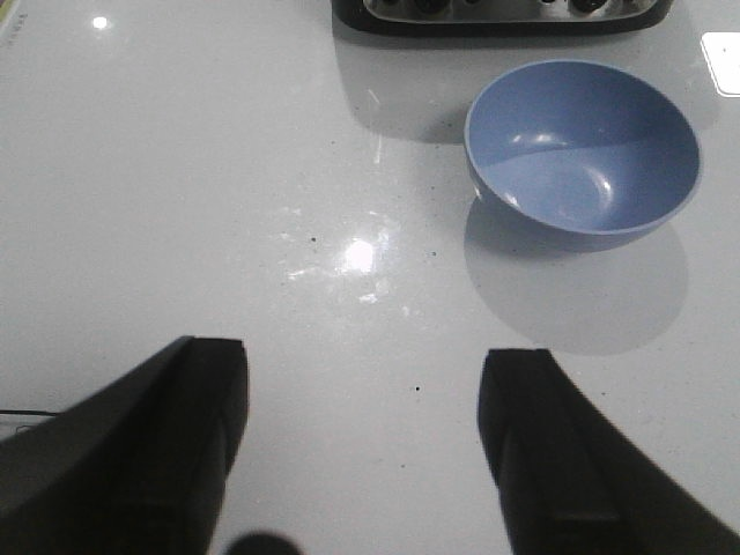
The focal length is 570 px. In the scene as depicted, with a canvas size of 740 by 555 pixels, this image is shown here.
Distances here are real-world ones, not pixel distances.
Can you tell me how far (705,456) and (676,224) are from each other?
5.76 inches

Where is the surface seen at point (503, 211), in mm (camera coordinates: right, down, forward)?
(75, -23, 320)

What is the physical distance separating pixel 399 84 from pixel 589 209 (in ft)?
0.563

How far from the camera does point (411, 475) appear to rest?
0.290m

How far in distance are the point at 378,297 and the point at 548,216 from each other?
0.410 feet

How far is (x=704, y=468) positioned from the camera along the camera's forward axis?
28.9 cm

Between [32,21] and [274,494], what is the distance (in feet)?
1.470

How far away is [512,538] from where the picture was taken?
0.090m

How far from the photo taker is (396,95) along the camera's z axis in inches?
17.10

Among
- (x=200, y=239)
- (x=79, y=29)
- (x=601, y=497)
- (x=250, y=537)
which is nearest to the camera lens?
(x=601, y=497)

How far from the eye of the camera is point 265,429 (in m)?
0.304

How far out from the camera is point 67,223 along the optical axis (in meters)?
0.377

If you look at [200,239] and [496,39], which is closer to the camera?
[200,239]

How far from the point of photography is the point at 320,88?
0.439 metres

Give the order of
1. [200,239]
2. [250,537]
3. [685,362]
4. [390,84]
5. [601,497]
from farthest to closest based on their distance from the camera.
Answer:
[390,84]
[200,239]
[685,362]
[250,537]
[601,497]

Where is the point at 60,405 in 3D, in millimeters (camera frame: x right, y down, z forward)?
(-170, 84, 313)

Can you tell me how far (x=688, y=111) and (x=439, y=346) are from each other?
0.877 feet

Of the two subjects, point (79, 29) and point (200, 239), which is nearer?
point (200, 239)

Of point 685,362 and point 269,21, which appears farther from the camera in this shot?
point 269,21

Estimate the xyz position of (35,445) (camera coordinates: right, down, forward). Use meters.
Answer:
(-0.043, 0.025, 0.074)

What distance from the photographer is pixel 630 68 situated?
0.445m

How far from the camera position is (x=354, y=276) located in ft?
1.151

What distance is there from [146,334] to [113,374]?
1.07 inches
